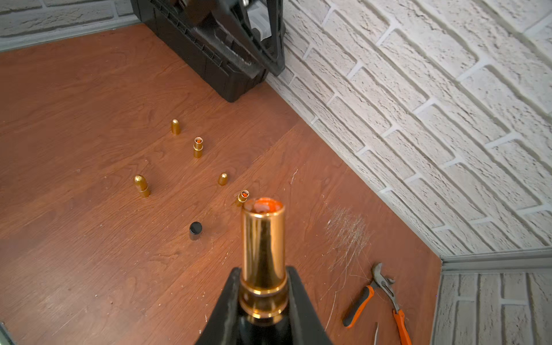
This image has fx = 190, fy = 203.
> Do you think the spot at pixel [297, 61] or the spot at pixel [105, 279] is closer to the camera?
The spot at pixel [105, 279].
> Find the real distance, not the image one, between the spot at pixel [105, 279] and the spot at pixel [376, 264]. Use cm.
Approximately 56.9 centimetres.
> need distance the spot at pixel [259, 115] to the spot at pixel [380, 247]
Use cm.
Approximately 48.4 centimetres.
